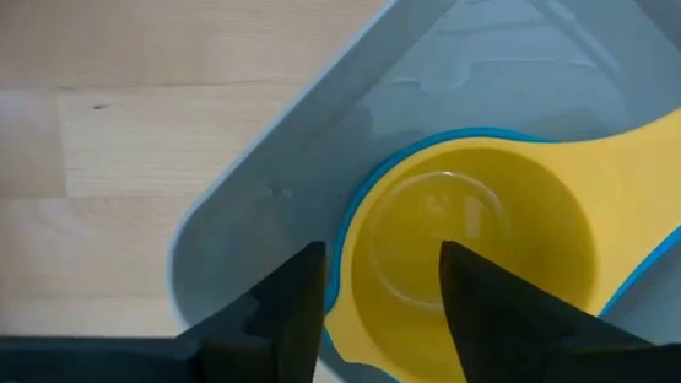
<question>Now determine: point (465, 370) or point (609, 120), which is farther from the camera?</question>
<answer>Point (609, 120).</answer>
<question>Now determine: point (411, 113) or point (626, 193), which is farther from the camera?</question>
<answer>Point (411, 113).</answer>
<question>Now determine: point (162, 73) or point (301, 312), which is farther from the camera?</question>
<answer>Point (162, 73).</answer>
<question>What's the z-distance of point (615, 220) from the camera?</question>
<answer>~13.9cm.</answer>
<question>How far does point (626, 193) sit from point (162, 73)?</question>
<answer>~19.6cm.</answer>
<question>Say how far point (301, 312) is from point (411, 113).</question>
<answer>~13.3cm.</answer>
